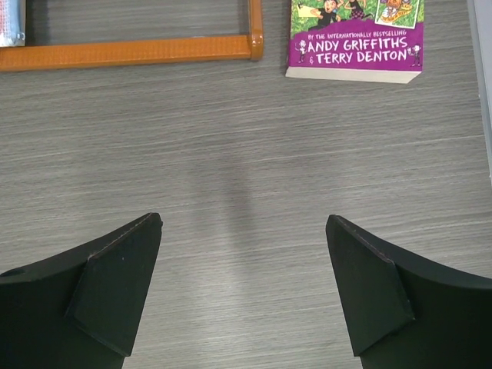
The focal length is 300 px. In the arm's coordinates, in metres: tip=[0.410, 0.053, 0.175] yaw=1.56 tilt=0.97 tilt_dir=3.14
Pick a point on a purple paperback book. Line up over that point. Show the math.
Purple paperback book: at (358, 38)
Spot straight below the gripper: (245, 216)
Offset right in the picture ≈ 0.107 m
Offset up in the picture ≈ 0.172 m
Picture right, in the arm's axes = (cos(yaw), sin(yaw)) = (cos(1.56), sin(1.56)) = (0.011, 1.000)
Picture up, in the arm's axes = (-sin(yaw), cos(yaw)) = (-1.000, 0.011)
Move = offset right * picture right + offset up * picture up = 0.107 * (0.011, 1.000) + 0.172 * (-1.000, 0.011) = (-0.171, 0.109) m
Target = tip + move = (0.410, 0.053) + (-0.171, 0.109) = (0.239, 0.162) m
Distance to move = sqrt((-0.171)^2 + 0.109^2) = 0.203 m
Lined up already (within 0.02 m)? 0.203 >= 0.02, so no
